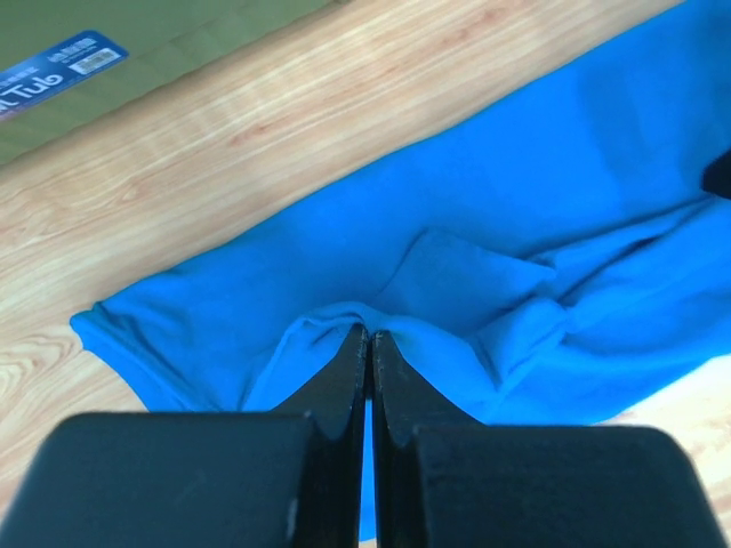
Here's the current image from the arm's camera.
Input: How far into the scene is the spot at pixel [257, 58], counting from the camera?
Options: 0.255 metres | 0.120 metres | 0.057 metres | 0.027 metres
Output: 0.255 metres
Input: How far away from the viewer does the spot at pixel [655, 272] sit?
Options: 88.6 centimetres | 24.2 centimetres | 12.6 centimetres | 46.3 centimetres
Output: 24.2 centimetres
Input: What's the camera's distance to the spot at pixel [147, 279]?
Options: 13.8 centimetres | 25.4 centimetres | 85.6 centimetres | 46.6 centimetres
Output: 25.4 centimetres
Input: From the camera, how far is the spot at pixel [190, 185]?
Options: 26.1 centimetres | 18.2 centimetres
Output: 26.1 centimetres
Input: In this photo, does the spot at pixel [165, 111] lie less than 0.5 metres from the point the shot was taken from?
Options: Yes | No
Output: Yes
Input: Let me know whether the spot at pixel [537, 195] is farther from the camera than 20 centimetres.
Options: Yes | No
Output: Yes
